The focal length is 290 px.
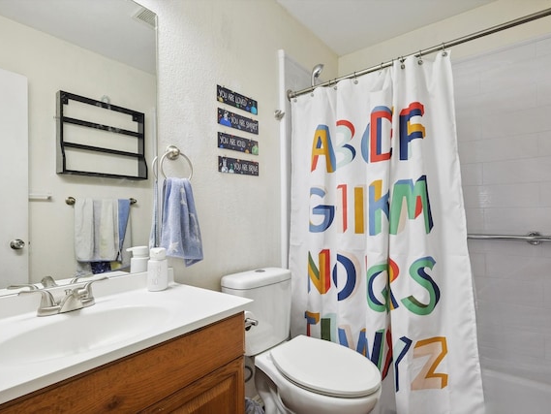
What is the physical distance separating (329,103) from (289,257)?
0.96m

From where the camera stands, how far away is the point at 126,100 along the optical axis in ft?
3.76

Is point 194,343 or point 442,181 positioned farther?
point 442,181

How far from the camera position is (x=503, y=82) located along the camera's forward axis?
1761 mm

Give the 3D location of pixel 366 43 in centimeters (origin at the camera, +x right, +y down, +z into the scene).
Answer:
(71, -128, 227)

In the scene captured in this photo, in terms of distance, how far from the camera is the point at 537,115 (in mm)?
1657

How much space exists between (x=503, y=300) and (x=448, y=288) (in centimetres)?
75

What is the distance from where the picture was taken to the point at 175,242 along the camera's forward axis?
1.15m

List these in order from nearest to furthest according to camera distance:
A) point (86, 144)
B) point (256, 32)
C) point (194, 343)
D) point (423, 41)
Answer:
point (194, 343) < point (86, 144) < point (256, 32) < point (423, 41)

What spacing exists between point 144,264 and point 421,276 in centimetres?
119

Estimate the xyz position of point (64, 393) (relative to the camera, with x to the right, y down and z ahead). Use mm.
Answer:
(-401, 353, 566)

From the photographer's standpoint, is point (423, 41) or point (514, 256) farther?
point (423, 41)

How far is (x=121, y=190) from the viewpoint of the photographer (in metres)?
1.13

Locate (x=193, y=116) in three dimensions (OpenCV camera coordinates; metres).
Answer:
(-0.37, -0.41, 1.34)

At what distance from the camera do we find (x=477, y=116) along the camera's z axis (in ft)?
6.00

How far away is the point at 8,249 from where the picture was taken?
0.87 metres

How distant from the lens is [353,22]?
201 centimetres

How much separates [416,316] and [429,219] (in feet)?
1.46

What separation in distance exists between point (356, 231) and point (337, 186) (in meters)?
0.26

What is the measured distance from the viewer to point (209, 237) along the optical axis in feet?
4.64

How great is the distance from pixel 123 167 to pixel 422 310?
1406mm

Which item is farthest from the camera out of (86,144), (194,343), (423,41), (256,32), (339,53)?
(339,53)

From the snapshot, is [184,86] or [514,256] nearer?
[184,86]
